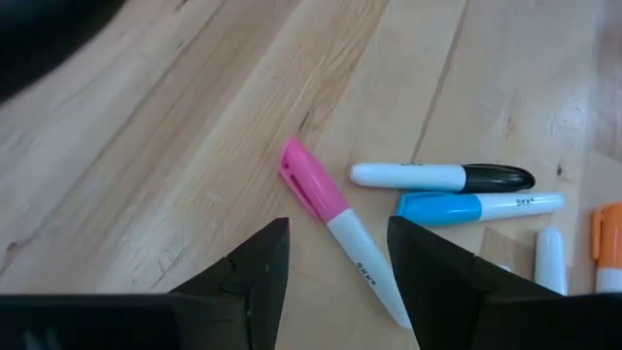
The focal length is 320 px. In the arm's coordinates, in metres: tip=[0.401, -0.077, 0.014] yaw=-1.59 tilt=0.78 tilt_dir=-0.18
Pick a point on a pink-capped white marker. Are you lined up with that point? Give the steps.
Pink-capped white marker: at (339, 226)
Going straight down, the gripper lands at: (329, 246)
Gap right in the image ≈ 0.002 m
Gap up in the image ≈ 0.006 m
Image right, in the arm's axes = (cos(yaw), sin(yaw)) = (cos(-1.59), sin(-1.59)) = (-0.019, -1.000)
Image up, in the arm's axes = (-sin(yaw), cos(yaw)) = (1.000, -0.019)
Move = gap right · image right + gap up · image up = 0.002 · (-0.019, -1.000) + 0.006 · (1.000, -0.019) = (0.006, -0.002) m
New position = tip + move = (0.401, -0.077) + (0.006, -0.002) = (0.407, -0.079) m
Length of the move = √(0.006² + (-0.002)²) = 0.006 m
Lined up (within 0.02 m)? 0.006 < 0.02, so yes
